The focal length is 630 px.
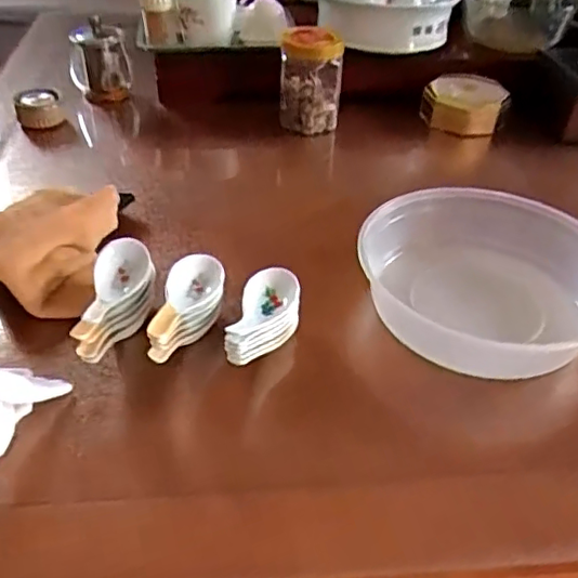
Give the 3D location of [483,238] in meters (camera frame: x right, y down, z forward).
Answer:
(0.214, -0.055, 0.695)

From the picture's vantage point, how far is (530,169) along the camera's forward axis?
978 mm

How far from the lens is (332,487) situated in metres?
0.465

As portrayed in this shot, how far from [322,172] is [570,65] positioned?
1.317 feet

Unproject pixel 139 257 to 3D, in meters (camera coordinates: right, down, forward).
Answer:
(-0.139, -0.030, 0.588)

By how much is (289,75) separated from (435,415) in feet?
1.810

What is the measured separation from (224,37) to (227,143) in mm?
166

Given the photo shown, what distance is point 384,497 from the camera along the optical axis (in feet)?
1.498

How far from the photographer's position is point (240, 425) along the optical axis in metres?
0.566

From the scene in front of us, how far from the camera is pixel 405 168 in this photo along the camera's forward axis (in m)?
1.060

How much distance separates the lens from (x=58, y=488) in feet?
1.462

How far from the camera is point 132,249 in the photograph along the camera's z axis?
58.4 cm

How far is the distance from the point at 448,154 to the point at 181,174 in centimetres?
45.1

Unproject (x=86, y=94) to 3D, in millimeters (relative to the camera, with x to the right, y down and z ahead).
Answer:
(-310, -297, 968)

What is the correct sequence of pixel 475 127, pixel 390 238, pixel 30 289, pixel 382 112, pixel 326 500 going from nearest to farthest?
pixel 326 500 → pixel 30 289 → pixel 390 238 → pixel 475 127 → pixel 382 112

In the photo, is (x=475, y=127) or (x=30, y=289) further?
(x=475, y=127)

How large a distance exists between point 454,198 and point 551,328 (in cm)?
17.3

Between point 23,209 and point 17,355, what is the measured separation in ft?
0.667

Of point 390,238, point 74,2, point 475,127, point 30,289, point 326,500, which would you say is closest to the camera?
point 326,500

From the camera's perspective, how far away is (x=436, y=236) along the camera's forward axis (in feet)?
2.245

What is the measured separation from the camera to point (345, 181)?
94.1 centimetres

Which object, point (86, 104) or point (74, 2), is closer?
point (86, 104)

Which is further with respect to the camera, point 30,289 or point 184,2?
point 184,2
